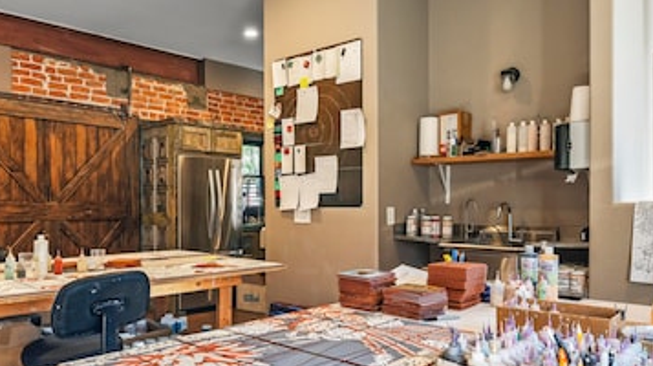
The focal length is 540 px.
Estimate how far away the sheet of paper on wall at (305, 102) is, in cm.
410.2
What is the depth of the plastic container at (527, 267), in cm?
222.3
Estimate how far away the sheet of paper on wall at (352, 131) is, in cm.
378.5
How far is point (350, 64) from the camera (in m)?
3.799
